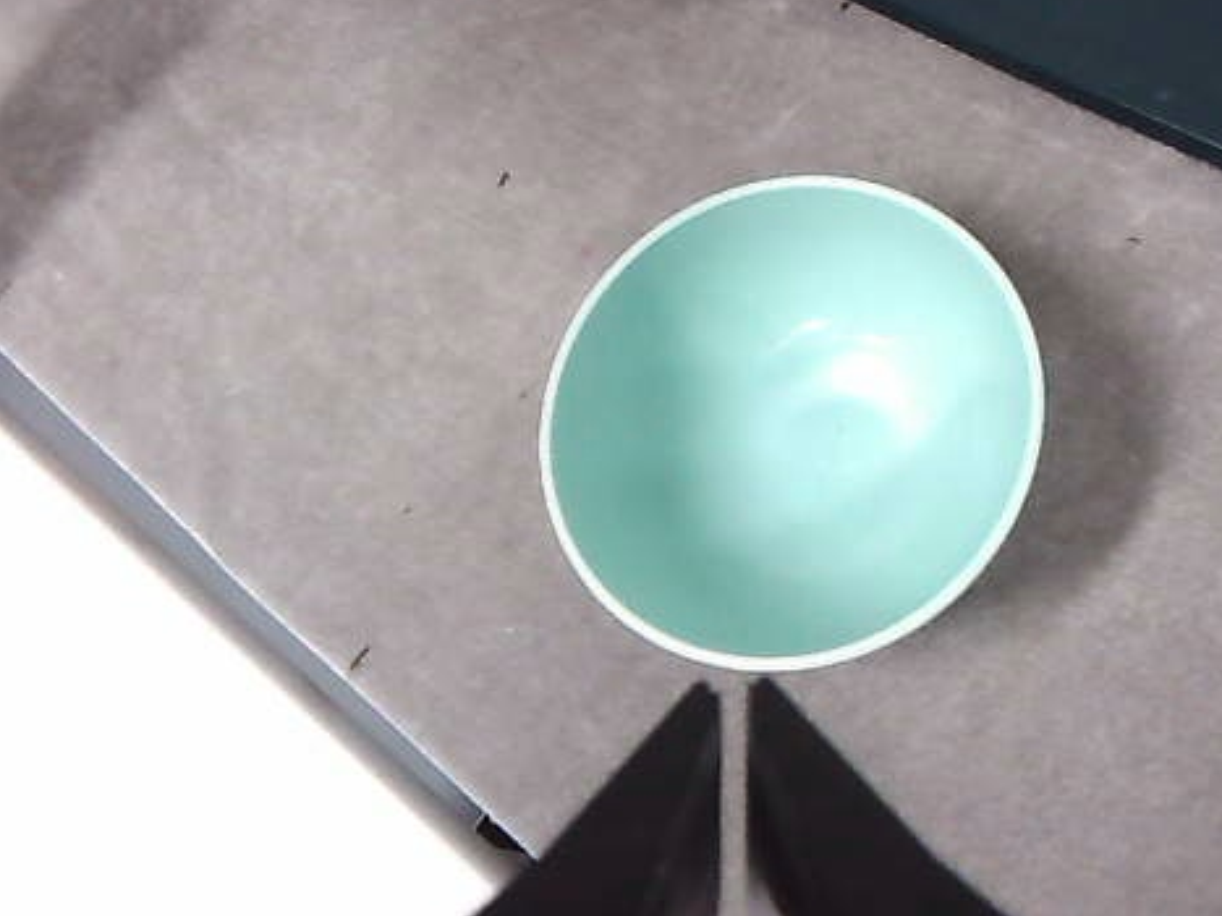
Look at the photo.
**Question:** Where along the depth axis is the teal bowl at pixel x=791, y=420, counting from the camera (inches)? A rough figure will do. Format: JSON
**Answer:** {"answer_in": 13}

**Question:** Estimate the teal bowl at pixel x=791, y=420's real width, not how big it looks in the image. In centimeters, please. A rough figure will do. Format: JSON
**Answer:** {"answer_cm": 12}

